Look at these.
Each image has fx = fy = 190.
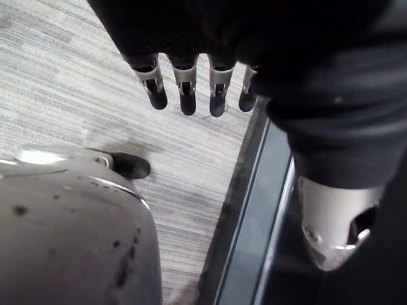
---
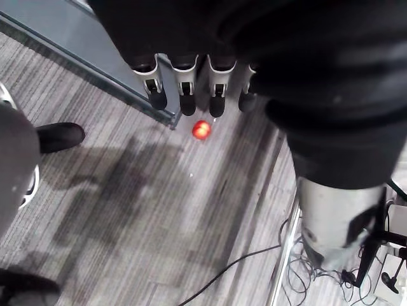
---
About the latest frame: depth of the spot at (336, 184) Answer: Roughly 68 mm
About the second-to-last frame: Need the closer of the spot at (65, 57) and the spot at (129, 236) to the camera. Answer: The spot at (129, 236)
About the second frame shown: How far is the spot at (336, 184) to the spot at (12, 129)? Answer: Roughly 212 mm
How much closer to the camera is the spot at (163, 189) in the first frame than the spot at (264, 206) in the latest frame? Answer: 86 mm
